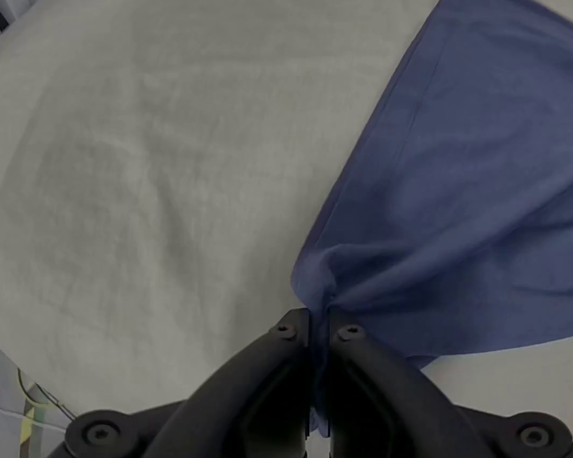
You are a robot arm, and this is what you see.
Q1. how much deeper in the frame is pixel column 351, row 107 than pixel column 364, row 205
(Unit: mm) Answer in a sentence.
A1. The gap is 30 mm.

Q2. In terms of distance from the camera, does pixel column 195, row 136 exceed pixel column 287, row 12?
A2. No.

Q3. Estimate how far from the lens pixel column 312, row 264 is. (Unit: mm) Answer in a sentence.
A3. The camera is 132 mm from pixel column 312, row 264.

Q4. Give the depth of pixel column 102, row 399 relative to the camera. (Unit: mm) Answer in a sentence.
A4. Pixel column 102, row 399 sits about 119 mm away.

